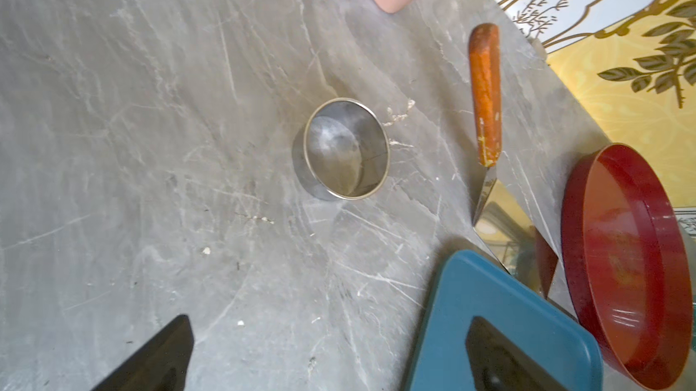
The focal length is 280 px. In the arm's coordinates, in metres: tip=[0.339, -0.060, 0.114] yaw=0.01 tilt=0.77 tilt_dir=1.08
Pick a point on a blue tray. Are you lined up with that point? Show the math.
Blue tray: pixel (477, 289)
Going straight down, the gripper lands at: (257, 279)
Offset right in the picture ≈ 0.214 m
Offset up in the picture ≈ -0.022 m
Picture right, in the arm's axes = (cos(yaw), sin(yaw)) = (cos(0.01), sin(0.01)) = (1.000, 0.010)
Picture up, in the arm's axes = (-sin(yaw), cos(yaw)) = (-0.010, 1.000)
Move = offset right × picture right + offset up × picture up = 0.214 × (1.000, 0.010) + (-0.022) × (-0.010, 1.000) = (0.214, -0.020) m
Goal = tip + move = (0.339, -0.060) + (0.214, -0.020) = (0.553, -0.080) m
Length of the move = √(0.214² + (-0.020)²) = 0.215 m
Lined up (within 0.02 m)? 0.215 ≥ 0.02, so no
